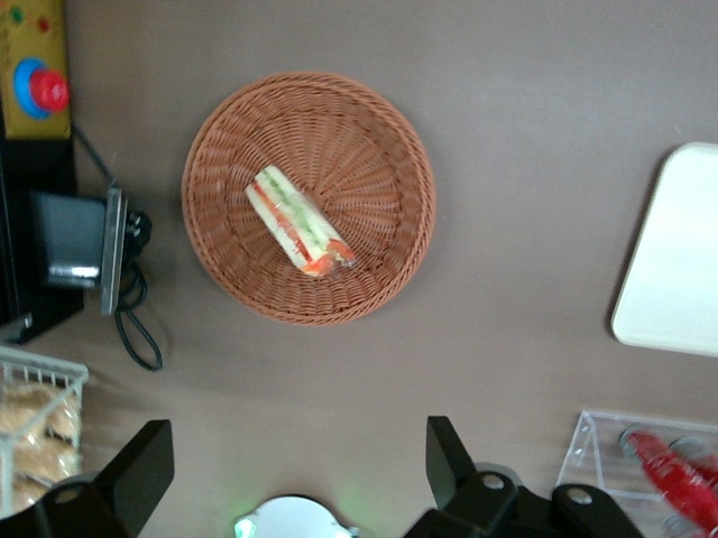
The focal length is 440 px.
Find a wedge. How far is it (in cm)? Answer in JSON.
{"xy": [297, 220], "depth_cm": 46.6}
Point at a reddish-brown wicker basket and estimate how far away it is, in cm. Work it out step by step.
Pixel: (381, 269)
Endpoints: (182, 199), (434, 199)
Size in pixels = 434 - 182 = 252 px
Physical size ~ 29.2 cm
Distance = focal length * physical size / size in pixels = 440 * 29.2 / 252 = 51.0 cm
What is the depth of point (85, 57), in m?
0.510
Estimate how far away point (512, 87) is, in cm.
51.0
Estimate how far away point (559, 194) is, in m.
0.547
